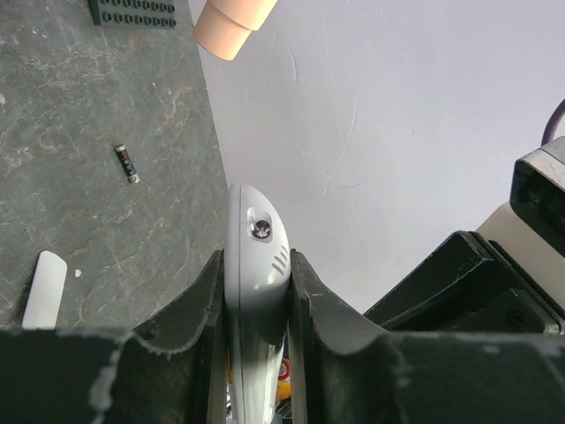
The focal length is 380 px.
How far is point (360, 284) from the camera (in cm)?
81.8
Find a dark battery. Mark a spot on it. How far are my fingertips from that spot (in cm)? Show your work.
Where the fingertips would meet: at (260, 262), depth ≈ 14.9 cm
Dark battery: at (124, 156), depth ≈ 38.7 cm
Ahead = object depth − fingertip depth = 38.7 − 14.9 = 23.8 cm
Right of the fingertips ≈ -14.3 cm
Down from the fingertips ≈ -7.6 cm
Straight-line distance = √(ahead² + right² + down²) = √(23.8² + (-14.3)² + (-7.6)²) = 28.8 cm
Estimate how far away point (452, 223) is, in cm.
76.0
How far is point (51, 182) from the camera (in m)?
0.291
